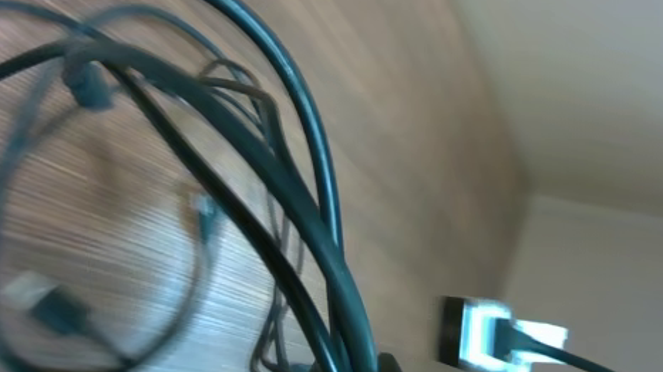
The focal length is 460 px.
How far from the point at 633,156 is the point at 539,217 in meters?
0.279

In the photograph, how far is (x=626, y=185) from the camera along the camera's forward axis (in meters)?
0.761

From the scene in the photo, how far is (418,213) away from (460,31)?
22.7 cm

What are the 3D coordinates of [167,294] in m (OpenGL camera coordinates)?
(-0.104, -0.070, -0.297)

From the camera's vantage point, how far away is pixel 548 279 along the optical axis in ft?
2.881

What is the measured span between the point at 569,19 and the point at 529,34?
0.171 ft

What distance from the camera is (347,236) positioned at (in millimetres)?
444

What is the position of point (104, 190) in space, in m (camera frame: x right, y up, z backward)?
(-0.123, -0.003, -0.257)

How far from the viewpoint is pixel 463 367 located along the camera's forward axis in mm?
243

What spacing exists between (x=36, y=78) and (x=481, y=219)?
0.646m

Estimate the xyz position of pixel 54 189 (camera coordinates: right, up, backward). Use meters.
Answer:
(-0.138, -0.002, -0.238)

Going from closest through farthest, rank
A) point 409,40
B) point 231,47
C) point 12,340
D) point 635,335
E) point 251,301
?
point 12,340 < point 231,47 < point 251,301 < point 409,40 < point 635,335

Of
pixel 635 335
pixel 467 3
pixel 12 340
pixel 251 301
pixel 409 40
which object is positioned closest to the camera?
pixel 12 340

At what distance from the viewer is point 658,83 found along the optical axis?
52.9 centimetres

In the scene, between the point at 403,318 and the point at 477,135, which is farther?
the point at 477,135

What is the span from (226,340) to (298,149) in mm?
156

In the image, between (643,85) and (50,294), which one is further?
(643,85)

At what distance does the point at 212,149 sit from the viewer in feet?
1.008

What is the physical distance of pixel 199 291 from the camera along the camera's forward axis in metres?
0.316

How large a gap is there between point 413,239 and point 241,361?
0.889 ft

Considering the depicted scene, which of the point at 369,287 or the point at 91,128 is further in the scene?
the point at 369,287

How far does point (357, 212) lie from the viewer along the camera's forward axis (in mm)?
451

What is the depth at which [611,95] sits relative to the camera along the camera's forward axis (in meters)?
0.584
